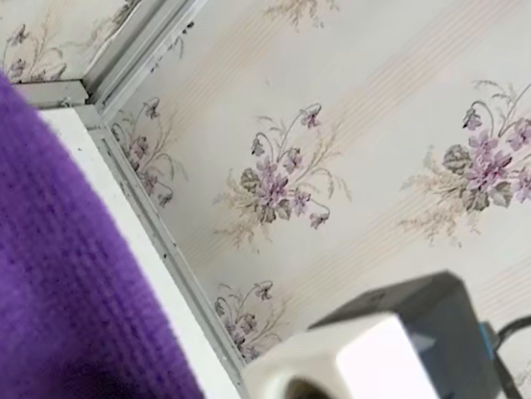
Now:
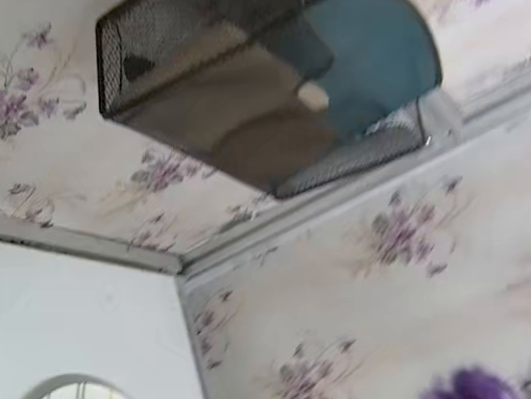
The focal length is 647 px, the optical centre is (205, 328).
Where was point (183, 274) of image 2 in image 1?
[93, 101]
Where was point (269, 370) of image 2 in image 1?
[229, 182]
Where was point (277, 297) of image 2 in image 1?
[213, 87]
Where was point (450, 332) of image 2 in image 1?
[440, 49]
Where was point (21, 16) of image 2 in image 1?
out of view
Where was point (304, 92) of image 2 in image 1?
out of view
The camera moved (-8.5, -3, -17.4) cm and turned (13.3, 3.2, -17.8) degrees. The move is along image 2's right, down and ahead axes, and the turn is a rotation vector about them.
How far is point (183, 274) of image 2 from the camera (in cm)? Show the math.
Same point in image 1: (93, 101)
Lens distortion: small, but non-square pixels can throw off triangulation
Depth by eye ≈ 96.3 cm
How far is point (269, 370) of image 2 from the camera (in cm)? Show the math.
Same point in image 1: (229, 182)
Lens distortion: small, but non-square pixels can throw off triangulation
Depth by eye ≈ 92.0 cm
